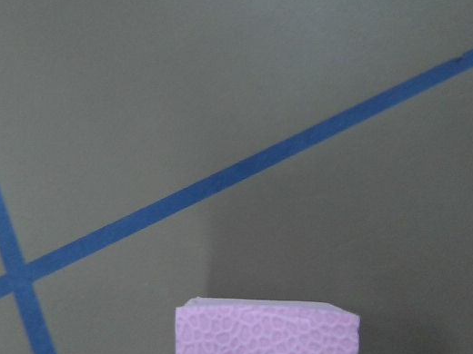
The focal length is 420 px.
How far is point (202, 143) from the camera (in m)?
0.233
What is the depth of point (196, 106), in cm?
23.9
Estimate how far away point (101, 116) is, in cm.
23.6
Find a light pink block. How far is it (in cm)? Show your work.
Pixel: (267, 346)
Endpoints: (175, 342), (359, 342)
Apparent span = 359 - 175 = 184 px
True span ≈ 7.0 cm
Distance = focal length × true span / apparent span = 420 × 7.0 / 184 = 16.0 cm
